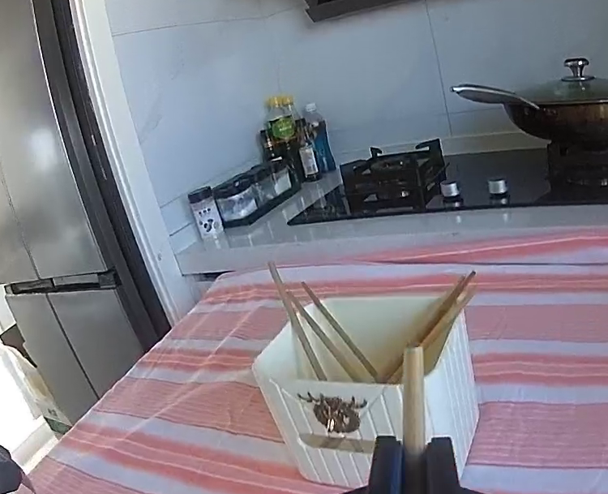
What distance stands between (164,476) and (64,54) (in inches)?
33.71

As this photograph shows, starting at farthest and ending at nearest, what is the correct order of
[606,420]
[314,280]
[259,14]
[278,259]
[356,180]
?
[259,14] > [356,180] > [278,259] > [314,280] > [606,420]

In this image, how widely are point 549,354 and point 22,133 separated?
128.4 cm

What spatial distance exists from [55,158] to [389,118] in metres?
0.879

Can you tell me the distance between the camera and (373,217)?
0.917 meters

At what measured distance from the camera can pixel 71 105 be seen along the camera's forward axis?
95.8 cm

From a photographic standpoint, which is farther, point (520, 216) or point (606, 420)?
point (520, 216)

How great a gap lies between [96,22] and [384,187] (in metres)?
0.722

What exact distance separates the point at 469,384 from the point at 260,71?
1191 mm

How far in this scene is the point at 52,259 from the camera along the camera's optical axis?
1296mm

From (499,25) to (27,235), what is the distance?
139.9cm

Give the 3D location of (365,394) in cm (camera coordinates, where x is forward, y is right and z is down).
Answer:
(34.6, 4.3, 10.6)

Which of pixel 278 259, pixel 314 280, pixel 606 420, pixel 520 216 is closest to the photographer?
pixel 606 420

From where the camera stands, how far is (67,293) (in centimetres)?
131.6

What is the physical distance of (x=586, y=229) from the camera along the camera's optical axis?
0.633 meters

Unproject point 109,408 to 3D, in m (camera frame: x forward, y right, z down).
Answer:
(0.672, -0.296, 0.223)

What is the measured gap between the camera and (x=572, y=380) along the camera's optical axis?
433 mm

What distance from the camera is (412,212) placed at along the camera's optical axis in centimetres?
88.2

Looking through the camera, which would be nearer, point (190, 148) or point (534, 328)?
point (534, 328)

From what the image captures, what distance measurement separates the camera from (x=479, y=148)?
121.7 cm

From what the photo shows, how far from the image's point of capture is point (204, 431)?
1.809ft

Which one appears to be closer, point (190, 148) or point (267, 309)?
point (267, 309)

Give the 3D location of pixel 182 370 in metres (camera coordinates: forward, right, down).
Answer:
(0.710, -0.184, 0.175)
